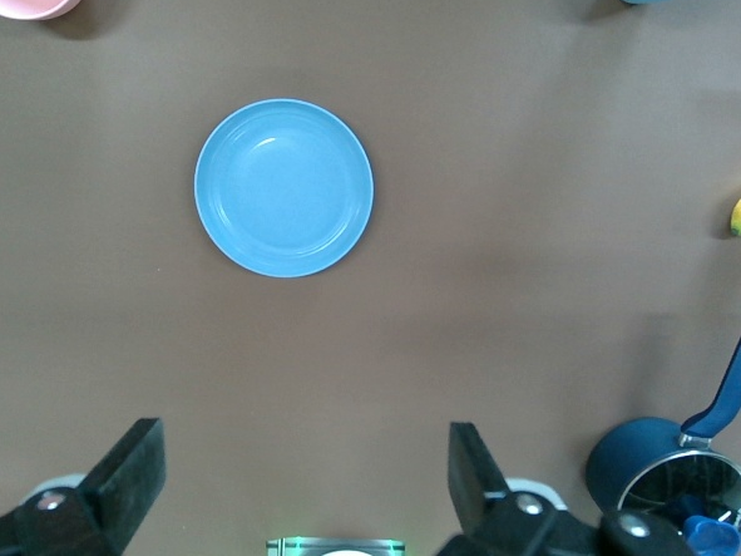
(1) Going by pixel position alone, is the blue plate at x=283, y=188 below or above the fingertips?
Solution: above
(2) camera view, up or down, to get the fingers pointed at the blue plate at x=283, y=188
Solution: up
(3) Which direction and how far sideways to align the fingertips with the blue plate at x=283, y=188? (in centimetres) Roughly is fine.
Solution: 5 centimeters left
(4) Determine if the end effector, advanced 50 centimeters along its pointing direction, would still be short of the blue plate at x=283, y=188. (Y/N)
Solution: N
